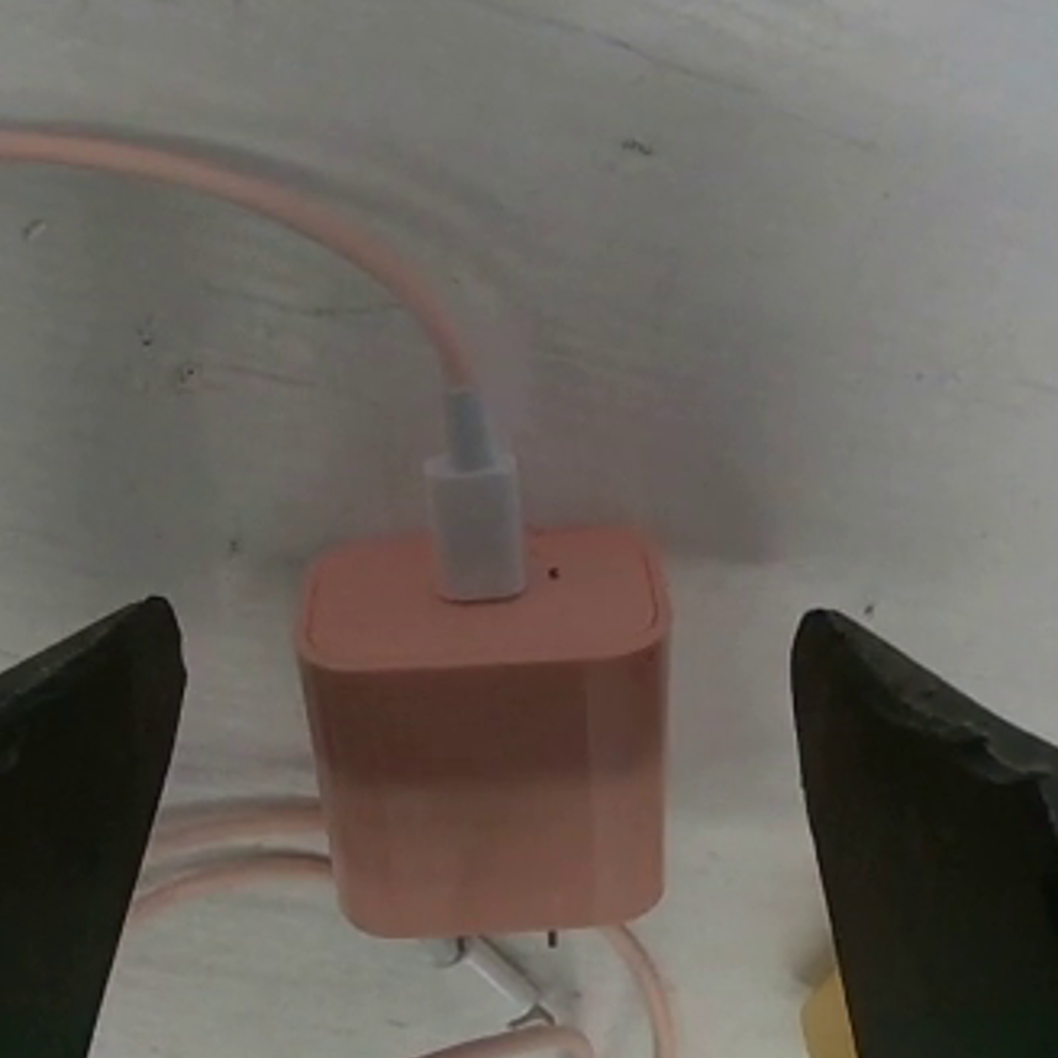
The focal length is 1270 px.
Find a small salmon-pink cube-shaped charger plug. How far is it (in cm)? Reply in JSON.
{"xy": [488, 733], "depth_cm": 13.8}
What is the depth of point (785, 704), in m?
0.172
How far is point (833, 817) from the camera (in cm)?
12.9
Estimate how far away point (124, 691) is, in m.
0.130
